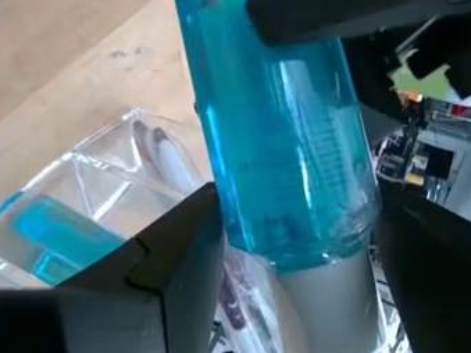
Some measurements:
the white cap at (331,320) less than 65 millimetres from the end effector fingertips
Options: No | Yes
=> Yes
